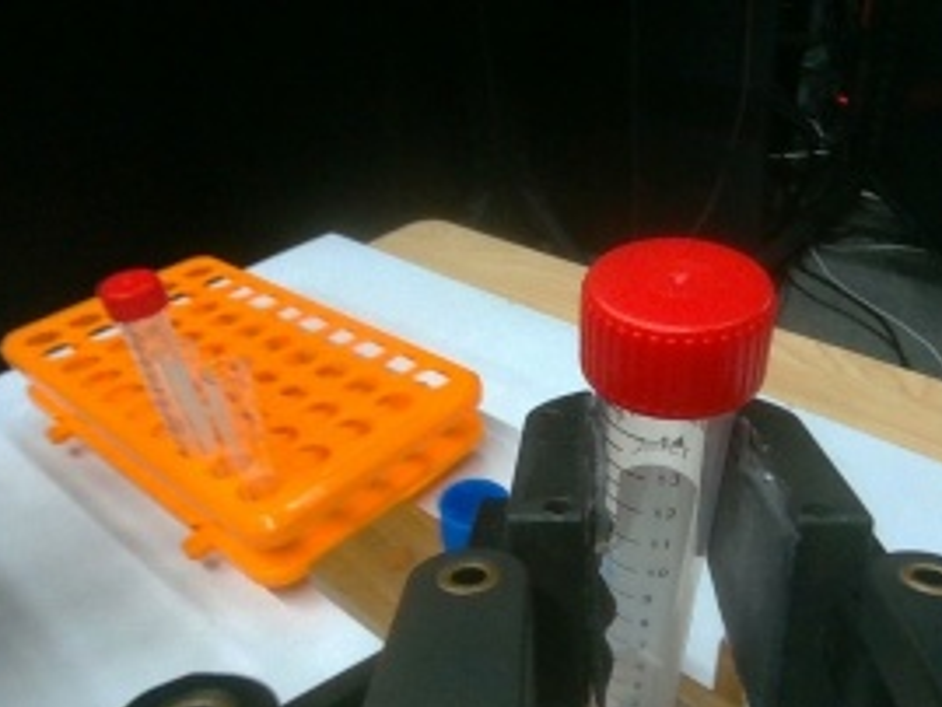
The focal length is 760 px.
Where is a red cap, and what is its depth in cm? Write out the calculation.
Position in the image: (677, 292)
Opposite edges: (583, 329), (772, 329)
Apparent size = 772 − 583 = 189 px
Real size ≈ 1.7 cm
Distance from the camera = focal length × real size / apparent size = 760 × 1.7 / 189 = 6.8 cm
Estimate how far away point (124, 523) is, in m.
0.349
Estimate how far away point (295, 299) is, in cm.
41.2
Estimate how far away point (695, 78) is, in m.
1.395
